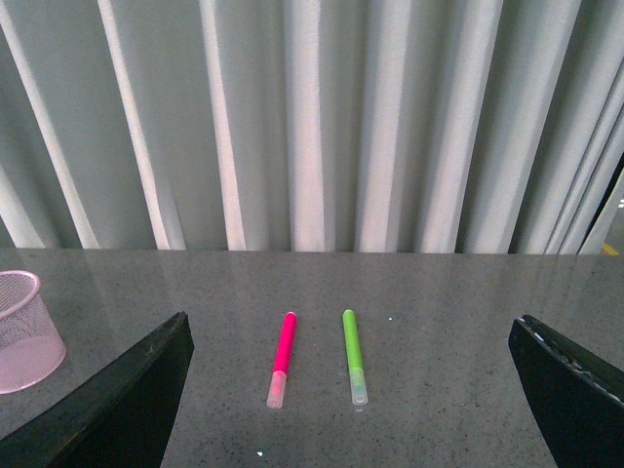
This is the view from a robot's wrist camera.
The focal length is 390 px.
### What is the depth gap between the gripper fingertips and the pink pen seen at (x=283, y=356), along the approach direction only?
Roughly 23.5 cm.

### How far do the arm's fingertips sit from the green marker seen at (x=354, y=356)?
Around 35.6 cm, I'd say.

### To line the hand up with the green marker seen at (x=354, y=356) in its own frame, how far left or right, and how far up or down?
Shift 3.8 cm to the right and 26.4 cm down.

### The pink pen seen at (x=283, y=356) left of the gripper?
Yes

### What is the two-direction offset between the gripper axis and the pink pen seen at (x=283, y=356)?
The in-plane displacement from the gripper axis to the pink pen seen at (x=283, y=356) amounts to 4.2 cm to the left and 26.3 cm down.

